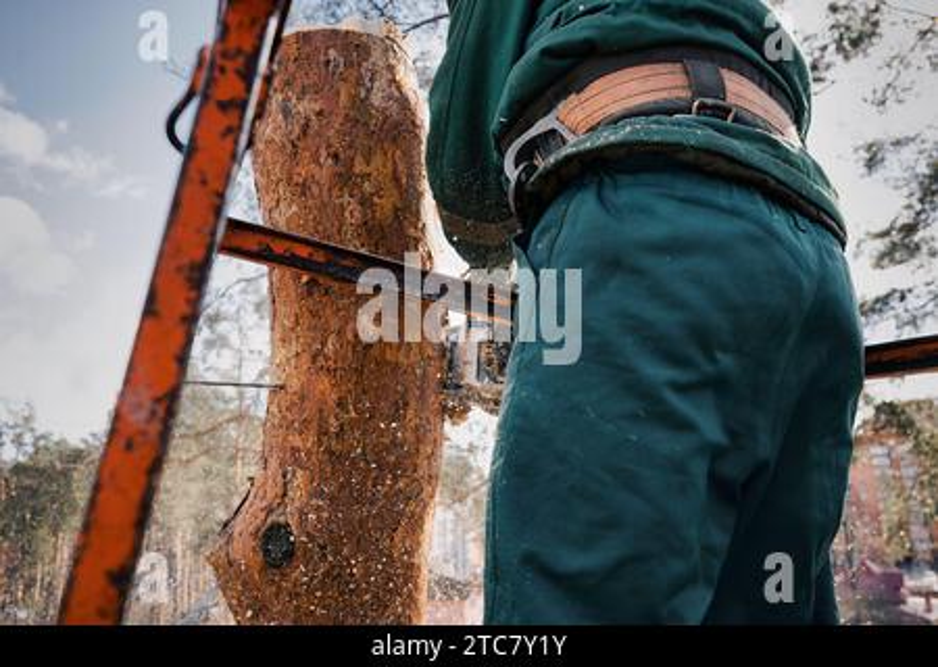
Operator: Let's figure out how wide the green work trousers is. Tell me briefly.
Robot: Something like 45.6 centimetres.
